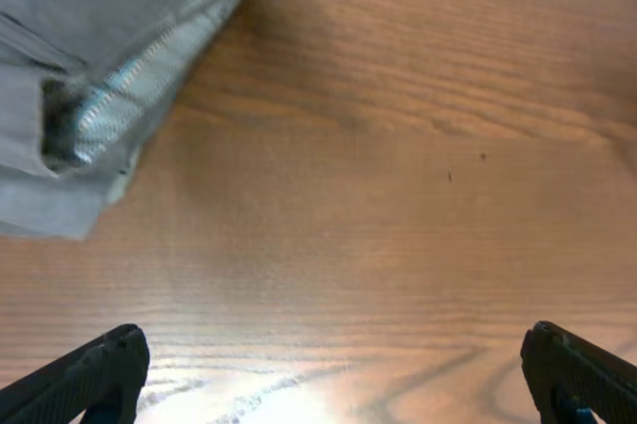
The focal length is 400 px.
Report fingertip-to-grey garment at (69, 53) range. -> 18.3 centimeters
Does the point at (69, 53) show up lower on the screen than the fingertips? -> no
